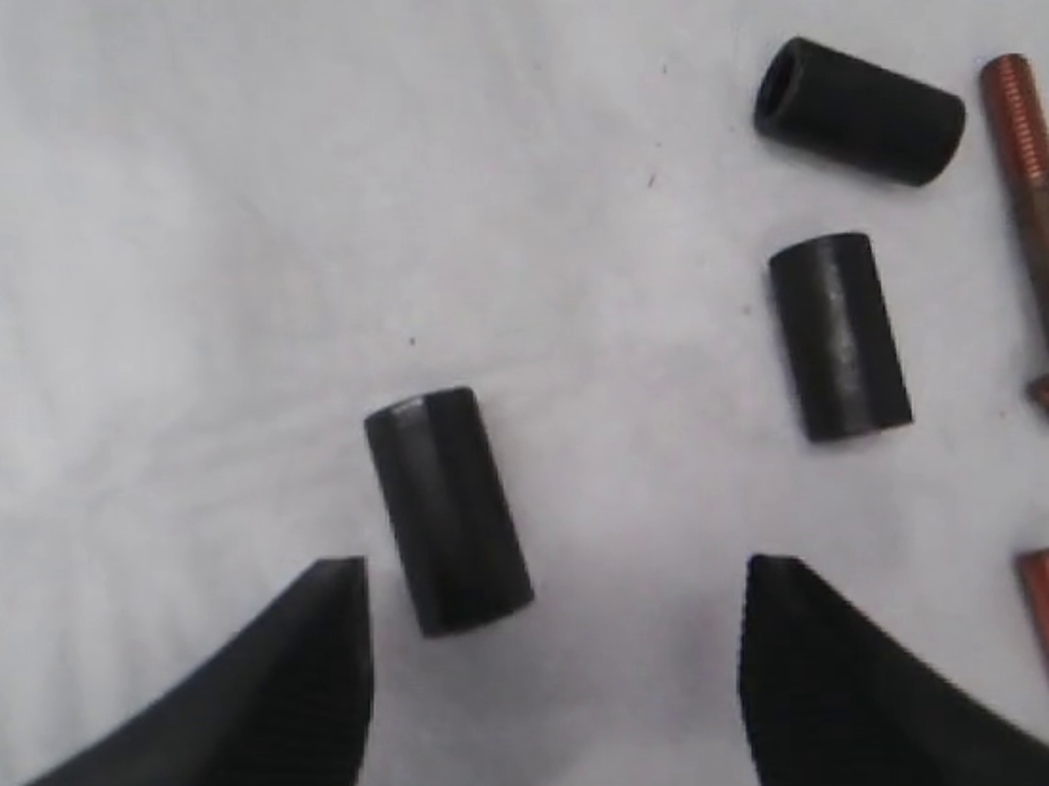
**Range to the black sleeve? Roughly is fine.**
13 cm

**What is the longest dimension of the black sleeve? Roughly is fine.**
3 cm

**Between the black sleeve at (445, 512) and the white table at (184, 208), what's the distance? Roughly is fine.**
6 cm

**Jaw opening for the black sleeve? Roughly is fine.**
2 cm

